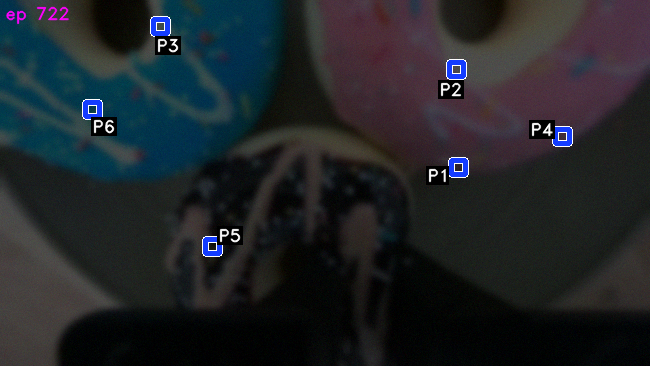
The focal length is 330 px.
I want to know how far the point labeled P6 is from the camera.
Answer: Approx. 7.8 centimeters.
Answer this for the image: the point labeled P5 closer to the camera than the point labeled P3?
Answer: No.
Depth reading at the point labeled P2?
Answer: Approx. 7.4 centimeters.
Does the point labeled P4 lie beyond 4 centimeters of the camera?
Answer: Yes.
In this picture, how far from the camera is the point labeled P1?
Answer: Approx. 8.7 centimeters.
